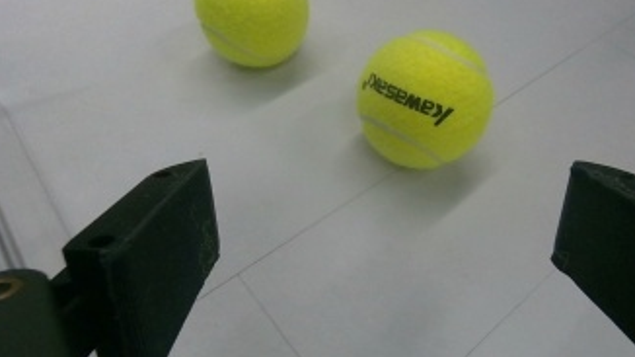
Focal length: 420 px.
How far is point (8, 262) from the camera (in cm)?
18.9
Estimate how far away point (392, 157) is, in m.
0.211
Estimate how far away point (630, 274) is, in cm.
8.0
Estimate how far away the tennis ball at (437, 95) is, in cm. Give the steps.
Real size ≈ 6.2 cm
Endpoints: (362, 118), (490, 80)
Apparent size = √((490 - 362)² + (118 - 80)²) = 134 px
Depth = focal length × real size / apparent size = 420 × 6.2 / 134 = 19.4 cm
